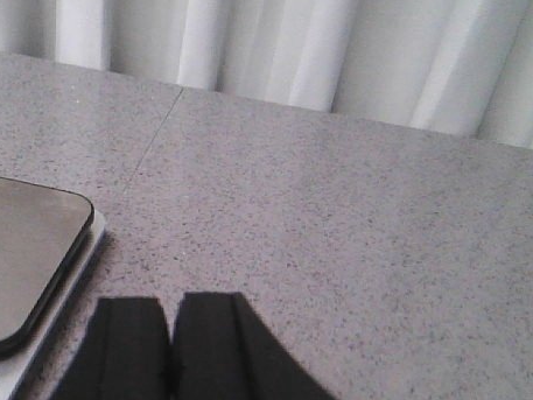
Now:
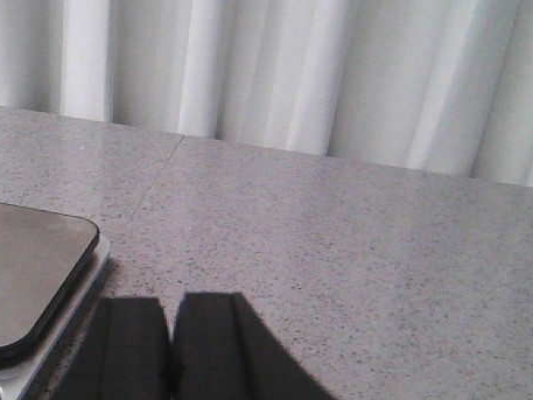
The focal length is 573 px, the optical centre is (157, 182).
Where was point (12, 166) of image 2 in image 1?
[5, 122]
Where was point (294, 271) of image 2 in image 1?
[291, 245]
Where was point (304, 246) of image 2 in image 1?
[302, 218]
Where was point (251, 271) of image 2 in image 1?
[247, 245]
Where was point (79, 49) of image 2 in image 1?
out of view
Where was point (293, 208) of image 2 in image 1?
[292, 173]
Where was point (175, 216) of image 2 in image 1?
[172, 182]
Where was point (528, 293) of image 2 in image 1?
[524, 271]
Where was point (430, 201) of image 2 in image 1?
[433, 165]
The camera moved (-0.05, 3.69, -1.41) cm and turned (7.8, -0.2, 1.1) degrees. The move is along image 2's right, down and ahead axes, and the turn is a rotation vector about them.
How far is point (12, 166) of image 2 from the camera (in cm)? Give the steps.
In image 1: (5, 122)
Lens distortion: small
Corrected for the turn = (5, 122) rotated by (-7.8, 0.2, -1.1) degrees = (7, 203)
Disparity in y = 203 - 166 = 37 px
Pixels from centre = 203 - 182 = 21 px
Depth = (focal length × move down - pixels from centre × move ahead) / disparity = (573 × 3.69 - 21 × (-1.41)) / 37 = (2114.37 - (-29.61)) / 37 = 2143.98 / 37 = 57.9 cm
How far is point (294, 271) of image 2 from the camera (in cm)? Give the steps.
In image 1: (291, 245)
Lens distortion: small
Corrected for the turn = (291, 245) rotated by (-7.8, 0.2, -1.1) degrees = (298, 323)
Disparity in y = 323 - 271 = 52 px
Pixels from centre = 323 - 182 = 141 px
Depth = (focal length × move down - pixels from centre × move ahead) / disparity = (573 × 3.69 - 141 × (-1.41)) / 52 = (2114.37 - (-198.81)) / 52 = 2313.18 / 52 = 44.5 cm
